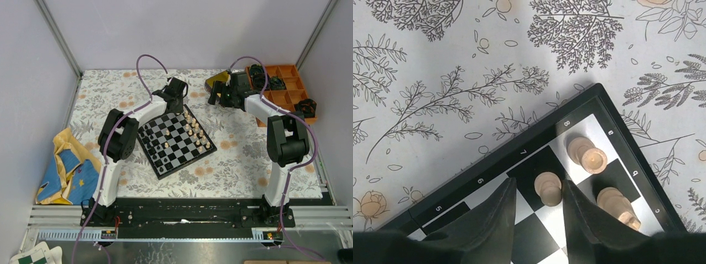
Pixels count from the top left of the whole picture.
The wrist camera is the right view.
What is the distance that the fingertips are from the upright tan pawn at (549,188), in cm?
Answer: around 0.6cm
